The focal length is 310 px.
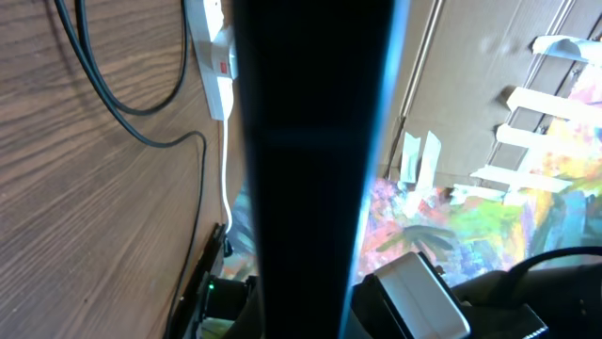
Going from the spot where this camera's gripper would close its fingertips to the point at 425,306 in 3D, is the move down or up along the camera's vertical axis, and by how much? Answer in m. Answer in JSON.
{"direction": "down", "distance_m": 0.027}

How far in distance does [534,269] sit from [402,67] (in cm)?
75.5

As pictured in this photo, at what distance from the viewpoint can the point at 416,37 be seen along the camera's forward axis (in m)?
0.802

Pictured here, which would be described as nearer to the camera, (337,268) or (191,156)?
(337,268)

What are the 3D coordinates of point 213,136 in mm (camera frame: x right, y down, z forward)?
(-149, -57, 512)

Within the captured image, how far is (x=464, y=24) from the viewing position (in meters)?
0.776

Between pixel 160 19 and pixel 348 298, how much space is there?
325mm

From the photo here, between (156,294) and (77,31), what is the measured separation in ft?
0.998

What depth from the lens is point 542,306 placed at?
6.58 inches

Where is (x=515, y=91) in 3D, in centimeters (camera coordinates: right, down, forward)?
(60.3, -22.0, 85.3)

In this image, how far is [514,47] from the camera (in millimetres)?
794

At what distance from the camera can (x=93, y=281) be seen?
0.251 m

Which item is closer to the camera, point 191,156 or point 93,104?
point 93,104

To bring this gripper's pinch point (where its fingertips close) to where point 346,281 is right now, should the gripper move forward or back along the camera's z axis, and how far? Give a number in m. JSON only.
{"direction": "back", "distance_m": 0.036}

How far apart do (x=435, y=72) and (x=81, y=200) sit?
87.0 cm

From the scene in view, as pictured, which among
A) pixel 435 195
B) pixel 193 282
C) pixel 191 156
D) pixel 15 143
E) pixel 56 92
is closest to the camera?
pixel 15 143

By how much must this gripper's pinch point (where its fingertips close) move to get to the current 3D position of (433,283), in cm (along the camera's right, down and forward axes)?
(6.2, 1.9, 4.6)

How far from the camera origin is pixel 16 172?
0.169 metres

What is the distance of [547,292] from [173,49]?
1.235 ft

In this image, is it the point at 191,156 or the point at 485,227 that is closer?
the point at 191,156

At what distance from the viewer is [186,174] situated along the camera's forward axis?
0.423 meters

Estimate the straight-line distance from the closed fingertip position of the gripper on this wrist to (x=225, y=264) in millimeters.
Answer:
578

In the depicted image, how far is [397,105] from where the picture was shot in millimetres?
904

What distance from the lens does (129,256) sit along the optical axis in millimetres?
301

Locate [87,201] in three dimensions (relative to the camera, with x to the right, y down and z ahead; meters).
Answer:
(-0.163, 0.024, 0.231)

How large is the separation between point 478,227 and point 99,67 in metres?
1.249

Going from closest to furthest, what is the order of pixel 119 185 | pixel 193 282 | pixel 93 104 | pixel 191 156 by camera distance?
pixel 93 104
pixel 119 185
pixel 191 156
pixel 193 282
